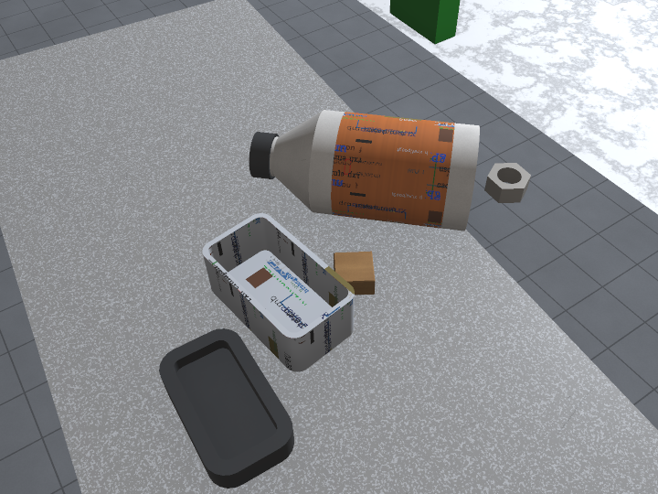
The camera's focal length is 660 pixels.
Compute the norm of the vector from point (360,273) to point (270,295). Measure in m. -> 0.056m.
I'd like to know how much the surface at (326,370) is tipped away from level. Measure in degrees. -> 0°.
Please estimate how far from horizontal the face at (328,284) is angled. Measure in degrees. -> 90°.
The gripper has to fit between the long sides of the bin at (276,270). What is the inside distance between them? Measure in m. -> 0.041m.
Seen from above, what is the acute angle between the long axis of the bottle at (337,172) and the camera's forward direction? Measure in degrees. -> 78°.
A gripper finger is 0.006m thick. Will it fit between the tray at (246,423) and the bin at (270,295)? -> Yes.
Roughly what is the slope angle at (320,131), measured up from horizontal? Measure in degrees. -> 14°.
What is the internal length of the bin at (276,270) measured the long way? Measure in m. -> 0.080m.
